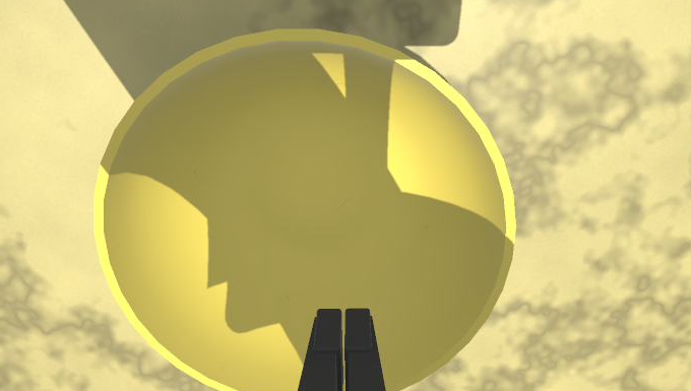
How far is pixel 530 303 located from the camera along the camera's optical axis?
0.25 meters

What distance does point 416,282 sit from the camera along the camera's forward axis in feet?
0.73

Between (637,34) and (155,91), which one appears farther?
(637,34)

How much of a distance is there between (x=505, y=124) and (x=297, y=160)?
80mm

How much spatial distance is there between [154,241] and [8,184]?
0.233ft

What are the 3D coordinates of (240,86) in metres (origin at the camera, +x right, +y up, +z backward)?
(-0.035, 0.036, -0.196)

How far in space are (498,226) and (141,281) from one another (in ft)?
0.39

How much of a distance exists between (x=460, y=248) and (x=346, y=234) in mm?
48

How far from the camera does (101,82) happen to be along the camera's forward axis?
215 millimetres

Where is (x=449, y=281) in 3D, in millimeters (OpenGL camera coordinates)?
(38, -31, -210)

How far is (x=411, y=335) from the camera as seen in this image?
21.3 cm

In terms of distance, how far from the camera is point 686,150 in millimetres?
222

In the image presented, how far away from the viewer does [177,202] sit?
0.21 m

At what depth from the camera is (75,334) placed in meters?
0.26

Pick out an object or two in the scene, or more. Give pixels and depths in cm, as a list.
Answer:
- bowl (302,210): 22.8 cm

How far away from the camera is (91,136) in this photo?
222 mm
